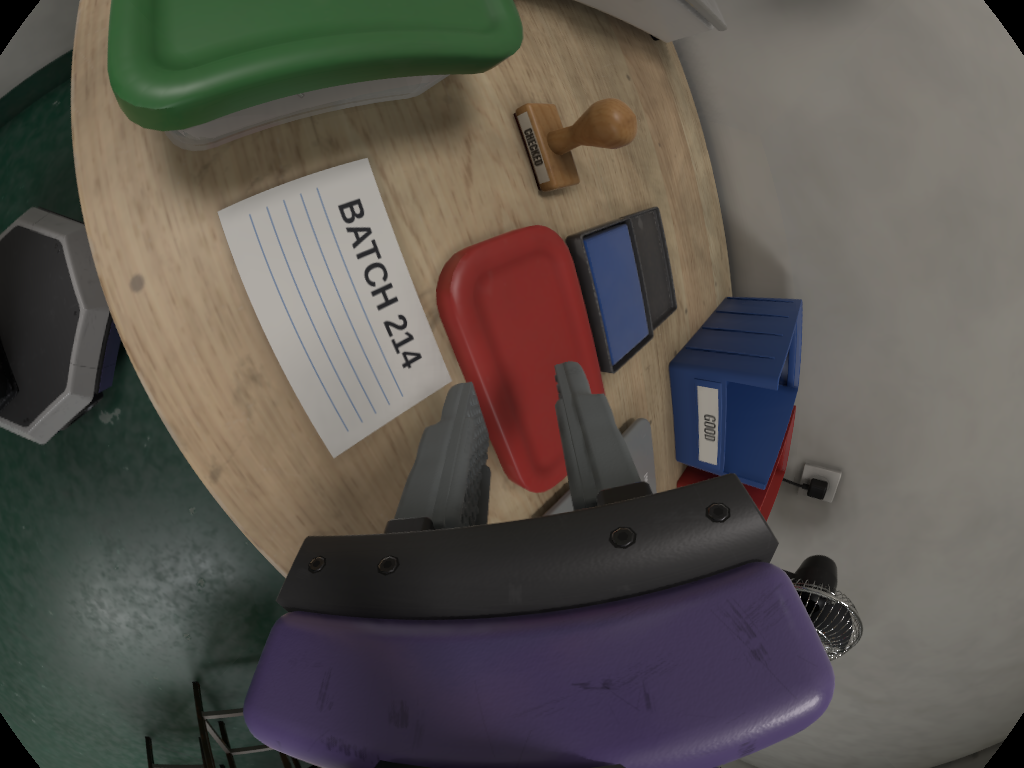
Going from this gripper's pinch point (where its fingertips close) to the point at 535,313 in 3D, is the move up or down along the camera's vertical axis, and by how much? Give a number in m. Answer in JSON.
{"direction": "up", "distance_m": 0.050}

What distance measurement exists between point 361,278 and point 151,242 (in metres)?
0.104

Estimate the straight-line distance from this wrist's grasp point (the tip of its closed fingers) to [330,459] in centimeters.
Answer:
9.7

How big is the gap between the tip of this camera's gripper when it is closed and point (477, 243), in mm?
97

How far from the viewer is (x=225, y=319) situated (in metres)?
0.121

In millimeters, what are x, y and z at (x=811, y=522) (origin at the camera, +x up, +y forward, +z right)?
(-303, 572, 654)

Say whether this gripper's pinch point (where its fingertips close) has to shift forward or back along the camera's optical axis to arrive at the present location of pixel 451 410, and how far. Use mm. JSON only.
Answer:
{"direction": "back", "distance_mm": 24}

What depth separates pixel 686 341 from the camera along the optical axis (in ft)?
1.314

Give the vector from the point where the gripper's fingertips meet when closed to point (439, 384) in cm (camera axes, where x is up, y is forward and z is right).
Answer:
(0.7, 4.2, -4.2)

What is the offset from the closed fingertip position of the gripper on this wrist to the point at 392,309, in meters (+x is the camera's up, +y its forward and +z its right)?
(0.044, 0.017, -0.062)

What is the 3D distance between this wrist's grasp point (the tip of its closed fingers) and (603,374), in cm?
16.0

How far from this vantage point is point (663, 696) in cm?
3.1

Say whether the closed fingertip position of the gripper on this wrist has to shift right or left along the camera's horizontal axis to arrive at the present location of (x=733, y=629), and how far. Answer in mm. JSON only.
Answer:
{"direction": "right", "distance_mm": 27}

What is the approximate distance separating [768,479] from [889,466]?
377 mm

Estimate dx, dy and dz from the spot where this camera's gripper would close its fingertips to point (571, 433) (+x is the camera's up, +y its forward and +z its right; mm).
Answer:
(-7, -51, 14)

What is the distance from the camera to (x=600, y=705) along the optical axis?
3.2cm

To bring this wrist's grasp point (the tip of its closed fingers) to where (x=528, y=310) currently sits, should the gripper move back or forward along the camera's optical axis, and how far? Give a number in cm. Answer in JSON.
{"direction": "forward", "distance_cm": 6.1}

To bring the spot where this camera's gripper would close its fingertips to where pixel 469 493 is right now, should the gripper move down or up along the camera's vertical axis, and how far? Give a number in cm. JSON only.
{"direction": "down", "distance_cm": 2.6}

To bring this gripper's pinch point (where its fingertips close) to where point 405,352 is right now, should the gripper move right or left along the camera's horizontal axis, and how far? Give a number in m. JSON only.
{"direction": "left", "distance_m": 0.057}

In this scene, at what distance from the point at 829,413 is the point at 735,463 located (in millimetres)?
291
